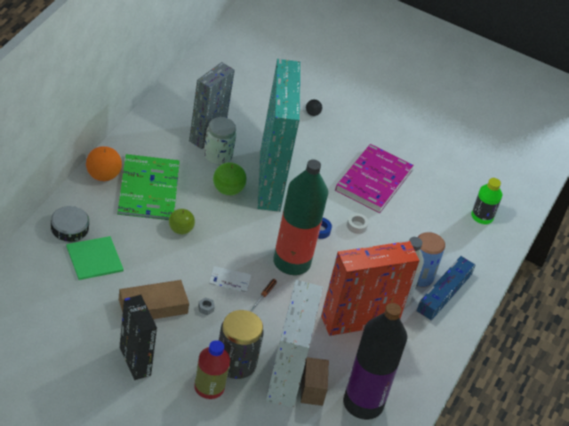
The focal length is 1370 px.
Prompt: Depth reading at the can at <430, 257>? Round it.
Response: around 3.0 meters

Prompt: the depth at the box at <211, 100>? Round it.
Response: around 3.2 meters

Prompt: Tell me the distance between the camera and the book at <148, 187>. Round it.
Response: around 3.2 meters

